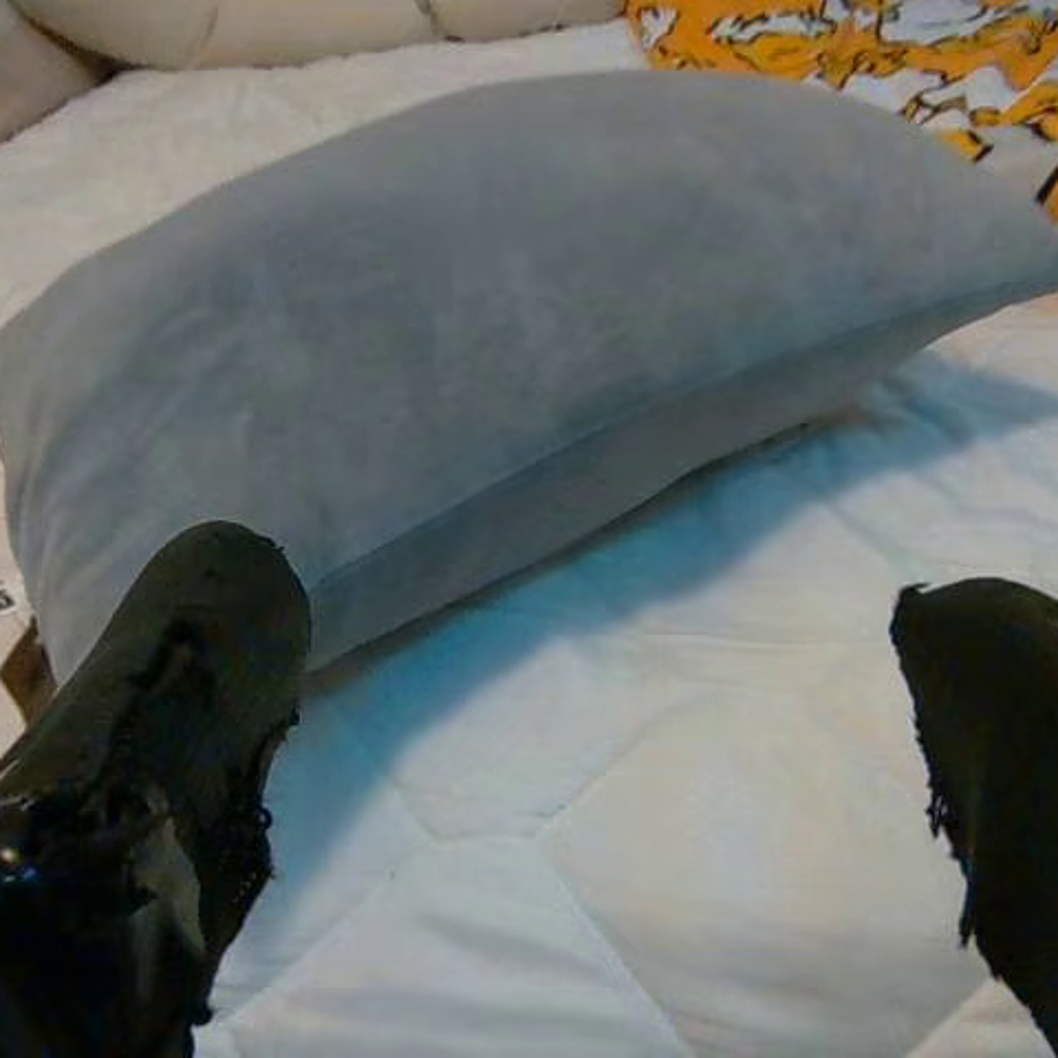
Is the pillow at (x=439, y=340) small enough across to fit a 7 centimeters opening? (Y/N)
N

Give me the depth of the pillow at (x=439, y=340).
The camera is 25.5 centimeters from the pillow at (x=439, y=340).

